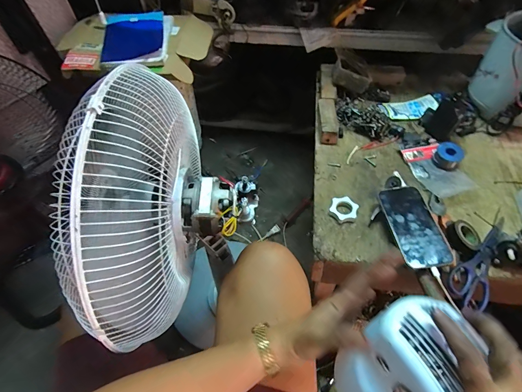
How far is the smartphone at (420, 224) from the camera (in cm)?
54.3
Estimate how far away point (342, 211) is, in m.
0.591
